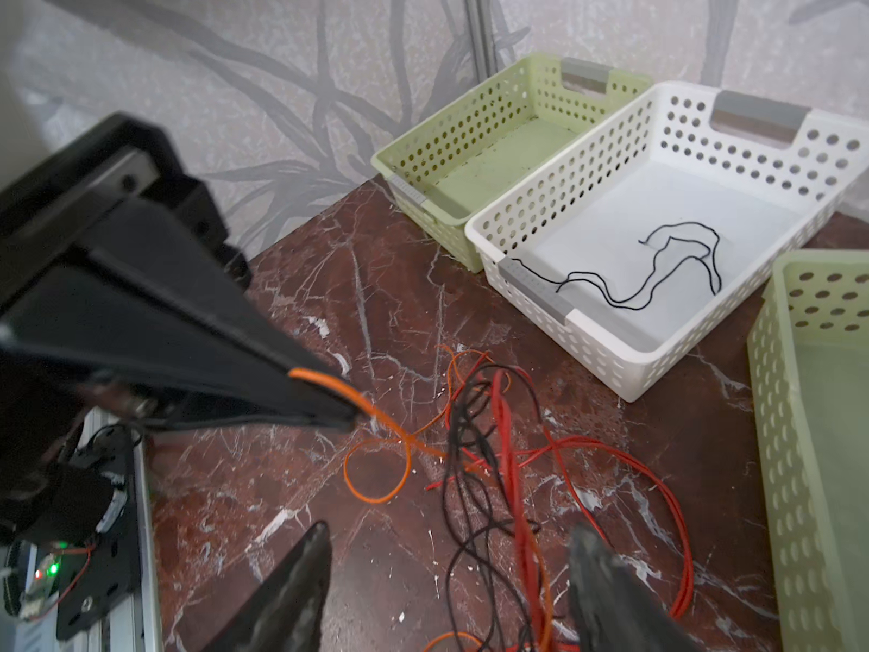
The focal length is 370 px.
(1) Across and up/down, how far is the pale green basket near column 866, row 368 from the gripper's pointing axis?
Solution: right 31.9cm, then down 6.1cm
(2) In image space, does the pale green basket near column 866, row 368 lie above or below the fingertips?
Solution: above
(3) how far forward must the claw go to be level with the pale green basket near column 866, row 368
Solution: 16.9cm
